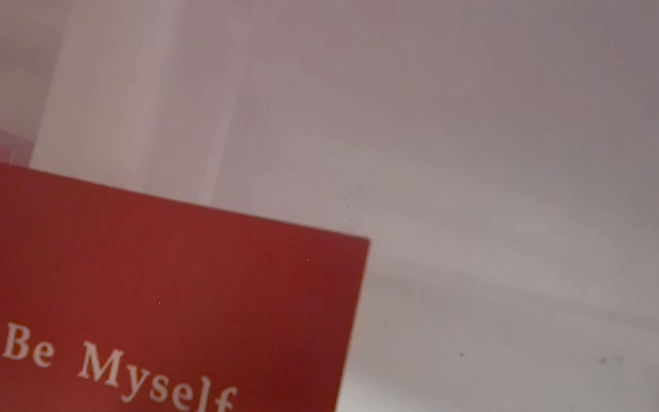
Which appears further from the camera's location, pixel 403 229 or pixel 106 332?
pixel 403 229

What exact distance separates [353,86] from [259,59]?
48 mm

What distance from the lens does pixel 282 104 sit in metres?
0.253

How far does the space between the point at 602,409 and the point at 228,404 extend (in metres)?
0.201

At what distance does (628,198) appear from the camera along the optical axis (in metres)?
0.250

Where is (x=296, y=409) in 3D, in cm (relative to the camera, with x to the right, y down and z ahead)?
(-0.7, 3.6, 9.3)

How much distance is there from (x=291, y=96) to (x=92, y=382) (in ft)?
0.601

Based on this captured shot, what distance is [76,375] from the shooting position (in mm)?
93

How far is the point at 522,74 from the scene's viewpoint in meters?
0.256

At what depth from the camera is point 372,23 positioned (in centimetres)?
25.8

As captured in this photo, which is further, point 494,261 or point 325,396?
point 494,261

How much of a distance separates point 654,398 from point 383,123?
0.508 feet

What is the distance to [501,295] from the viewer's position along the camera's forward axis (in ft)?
0.801

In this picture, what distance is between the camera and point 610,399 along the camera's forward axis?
0.787 feet

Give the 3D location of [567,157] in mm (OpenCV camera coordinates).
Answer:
(97, -18, 252)

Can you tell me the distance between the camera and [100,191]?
0.096 metres

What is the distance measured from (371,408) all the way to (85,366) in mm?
169

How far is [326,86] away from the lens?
25.4 centimetres

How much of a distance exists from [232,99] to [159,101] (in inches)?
1.52

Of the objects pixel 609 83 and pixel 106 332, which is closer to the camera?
pixel 106 332

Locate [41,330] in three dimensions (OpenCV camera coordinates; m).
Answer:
(-0.061, 0.024, 0.093)
